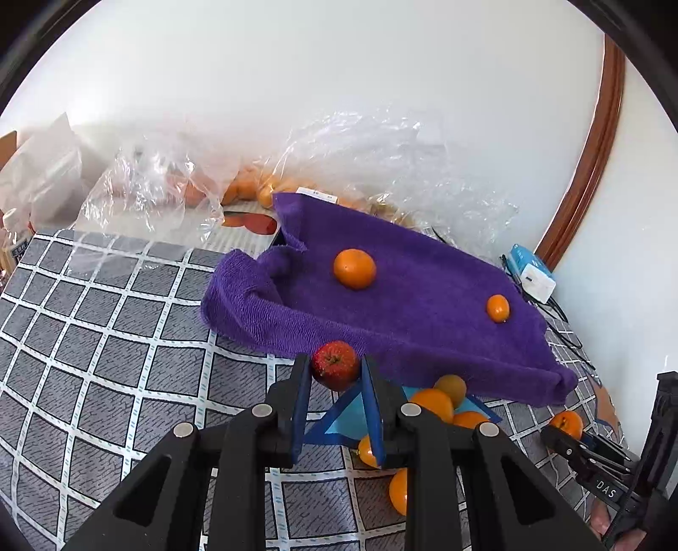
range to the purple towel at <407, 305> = 10.0 in
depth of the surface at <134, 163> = 7.9 in
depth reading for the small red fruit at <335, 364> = 4.3 in
